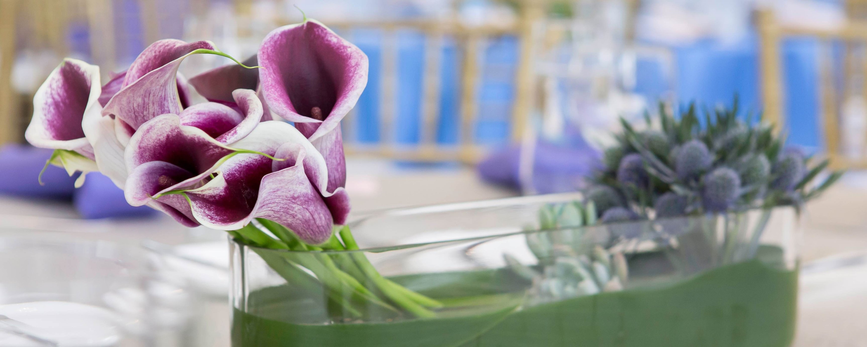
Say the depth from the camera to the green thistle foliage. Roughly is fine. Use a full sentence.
In camera coordinates, the green thistle foliage has a depth of 47 centimetres.

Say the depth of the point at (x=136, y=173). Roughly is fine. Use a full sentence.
In camera coordinates, the point at (x=136, y=173) has a depth of 32 centimetres.

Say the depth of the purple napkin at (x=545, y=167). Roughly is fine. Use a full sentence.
In camera coordinates, the purple napkin at (x=545, y=167) has a depth of 84 centimetres.

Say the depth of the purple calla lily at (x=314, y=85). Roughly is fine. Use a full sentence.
In camera coordinates, the purple calla lily at (x=314, y=85) has a depth of 37 centimetres.

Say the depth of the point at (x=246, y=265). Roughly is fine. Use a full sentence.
In camera coordinates, the point at (x=246, y=265) has a depth of 39 centimetres.

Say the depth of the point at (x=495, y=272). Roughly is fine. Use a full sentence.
In camera coordinates, the point at (x=495, y=272) has a depth of 41 centimetres.

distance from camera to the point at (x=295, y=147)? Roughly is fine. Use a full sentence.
The estimated depth of the point at (x=295, y=147) from the camera is 33 centimetres.

